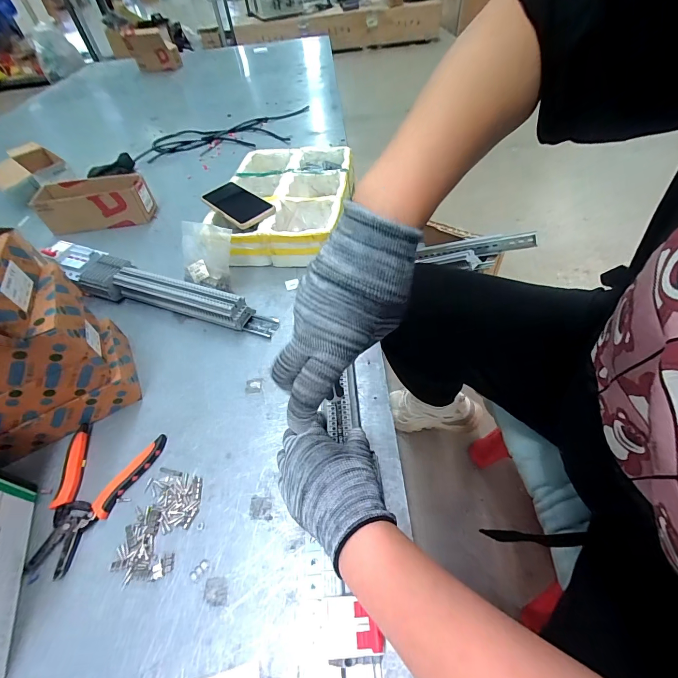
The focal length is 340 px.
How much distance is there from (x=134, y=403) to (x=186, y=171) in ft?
2.43

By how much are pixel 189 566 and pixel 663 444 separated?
403mm

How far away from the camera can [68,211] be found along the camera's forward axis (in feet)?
2.42

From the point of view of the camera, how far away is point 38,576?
35.2cm

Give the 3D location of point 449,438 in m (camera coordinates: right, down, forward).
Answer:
(0.273, 0.245, 0.835)

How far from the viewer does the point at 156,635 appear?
0.31 metres

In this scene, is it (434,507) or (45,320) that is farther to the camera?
(434,507)

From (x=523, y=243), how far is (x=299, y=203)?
51.5 cm

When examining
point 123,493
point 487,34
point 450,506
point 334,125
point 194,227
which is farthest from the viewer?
point 334,125

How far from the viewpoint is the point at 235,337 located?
0.54m

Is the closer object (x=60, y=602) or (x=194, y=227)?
(x=60, y=602)

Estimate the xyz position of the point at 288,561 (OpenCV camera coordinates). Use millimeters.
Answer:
(-50, 224, 342)

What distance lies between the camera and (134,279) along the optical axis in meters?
0.58

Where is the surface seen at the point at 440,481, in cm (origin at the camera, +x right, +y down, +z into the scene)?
(23.2, 32.4, 77.4)

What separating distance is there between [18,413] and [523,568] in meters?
0.85

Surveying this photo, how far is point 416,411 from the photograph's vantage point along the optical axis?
2.585 ft

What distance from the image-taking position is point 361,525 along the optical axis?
241 millimetres

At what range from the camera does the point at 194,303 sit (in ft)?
1.75

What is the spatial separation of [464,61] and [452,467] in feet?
2.52

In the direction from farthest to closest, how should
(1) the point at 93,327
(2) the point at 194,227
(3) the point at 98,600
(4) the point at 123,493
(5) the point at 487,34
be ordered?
(2) the point at 194,227 > (1) the point at 93,327 > (4) the point at 123,493 > (3) the point at 98,600 > (5) the point at 487,34

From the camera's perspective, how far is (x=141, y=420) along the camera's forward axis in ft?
1.50

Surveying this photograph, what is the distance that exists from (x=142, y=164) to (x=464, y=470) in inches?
47.03

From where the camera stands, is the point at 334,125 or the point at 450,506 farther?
the point at 334,125
